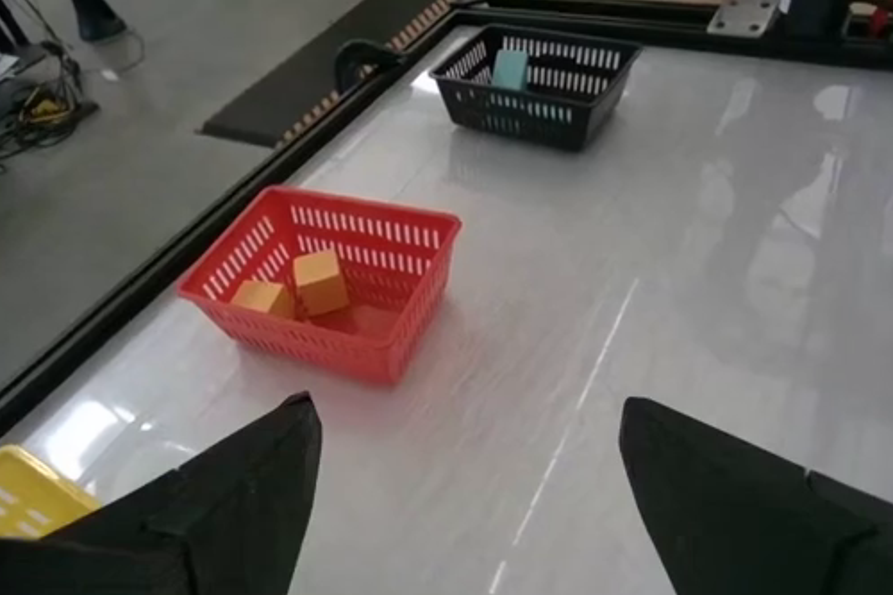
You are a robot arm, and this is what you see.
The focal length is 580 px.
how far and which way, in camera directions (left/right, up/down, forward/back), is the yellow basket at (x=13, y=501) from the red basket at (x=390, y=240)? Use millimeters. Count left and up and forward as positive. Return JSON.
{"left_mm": 189, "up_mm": -146, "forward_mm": -95}
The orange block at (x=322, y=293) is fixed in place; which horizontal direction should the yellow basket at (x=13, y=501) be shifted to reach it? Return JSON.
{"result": "right"}
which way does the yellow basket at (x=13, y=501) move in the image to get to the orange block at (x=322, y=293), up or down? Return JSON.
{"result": "up"}
